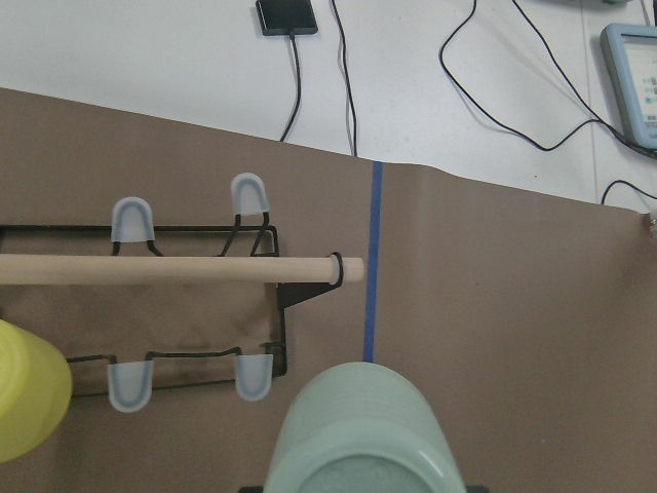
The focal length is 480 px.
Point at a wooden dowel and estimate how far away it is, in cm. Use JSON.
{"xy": [18, 269], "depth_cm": 21.3}
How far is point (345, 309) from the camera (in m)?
0.45
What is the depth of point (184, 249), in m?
0.41
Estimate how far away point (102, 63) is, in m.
0.53
